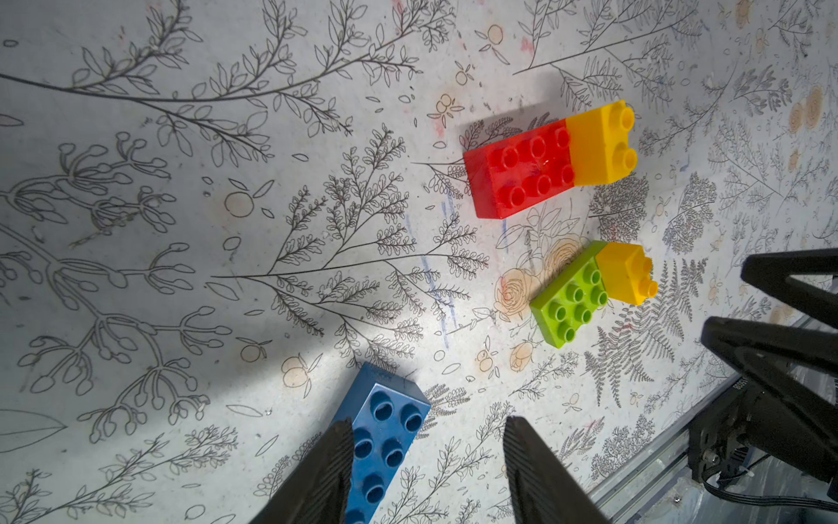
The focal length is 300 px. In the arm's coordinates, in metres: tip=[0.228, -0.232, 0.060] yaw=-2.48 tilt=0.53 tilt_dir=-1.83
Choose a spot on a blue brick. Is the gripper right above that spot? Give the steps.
Blue brick: at (385, 435)
Spot straight below the gripper: (387, 372)
Error right in the picture: about -0.004 m
Error up in the picture: about -0.023 m
Picture right, in the arm's axes = (cos(yaw), sin(yaw)) = (cos(-2.48), sin(-2.48)) = (-0.789, -0.614)
Picture up, in the arm's axes = (-sin(yaw), cos(yaw)) = (0.614, -0.789)
Move = error right * picture right + error up * picture up = -0.004 * (-0.789, -0.614) + (-0.023) * (0.614, -0.789) = (-0.011, 0.021) m
Goal = tip + move = (0.228, -0.232) + (-0.011, 0.021) = (0.217, -0.211) m
Length of the move = sqrt((-0.011)^2 + 0.021^2) = 0.024 m
Lined up (within 0.02 m)? 0.024 >= 0.02, so no
